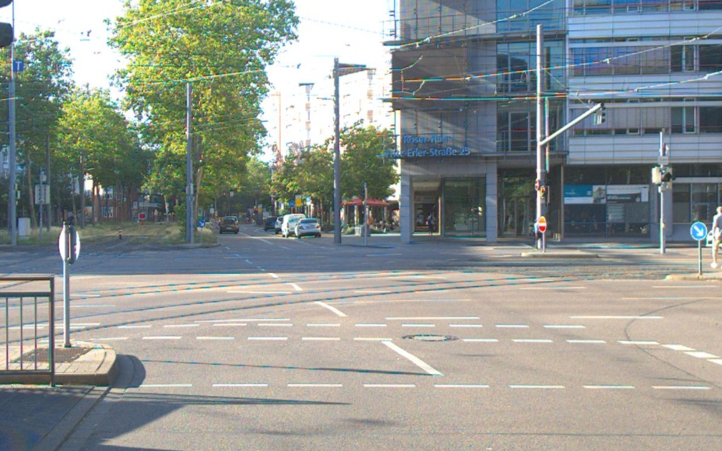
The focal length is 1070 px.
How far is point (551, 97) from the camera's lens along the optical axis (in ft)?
206

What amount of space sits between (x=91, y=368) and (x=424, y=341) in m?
5.03

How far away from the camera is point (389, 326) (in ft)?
51.3

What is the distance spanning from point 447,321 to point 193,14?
5382 centimetres

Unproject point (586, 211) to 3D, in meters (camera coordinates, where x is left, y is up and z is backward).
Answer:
(-13.07, 0.76, -63.45)

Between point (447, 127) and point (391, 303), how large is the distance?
1791 inches

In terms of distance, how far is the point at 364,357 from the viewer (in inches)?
477

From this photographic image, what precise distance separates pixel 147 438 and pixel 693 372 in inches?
250

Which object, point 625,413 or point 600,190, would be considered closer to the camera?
point 625,413

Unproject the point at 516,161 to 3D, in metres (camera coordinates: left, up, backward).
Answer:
(-9.09, 3.55, -63.38)

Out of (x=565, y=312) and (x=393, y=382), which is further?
(x=565, y=312)

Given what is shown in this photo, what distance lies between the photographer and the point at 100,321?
54.2 ft

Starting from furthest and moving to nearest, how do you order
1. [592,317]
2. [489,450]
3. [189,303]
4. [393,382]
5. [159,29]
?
[159,29] → [189,303] → [592,317] → [393,382] → [489,450]

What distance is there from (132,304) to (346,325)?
18.5 feet

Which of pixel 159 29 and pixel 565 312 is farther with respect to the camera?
pixel 159 29

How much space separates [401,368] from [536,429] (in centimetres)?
317

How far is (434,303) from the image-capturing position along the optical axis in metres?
19.4

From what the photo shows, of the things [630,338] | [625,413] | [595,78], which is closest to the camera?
[625,413]

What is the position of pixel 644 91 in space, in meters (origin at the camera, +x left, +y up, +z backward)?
(-15.75, 7.15, -60.79)

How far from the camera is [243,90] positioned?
75526 millimetres

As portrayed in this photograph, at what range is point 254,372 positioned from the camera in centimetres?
1084

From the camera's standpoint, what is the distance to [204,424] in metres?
8.17

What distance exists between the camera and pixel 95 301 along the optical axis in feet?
66.9
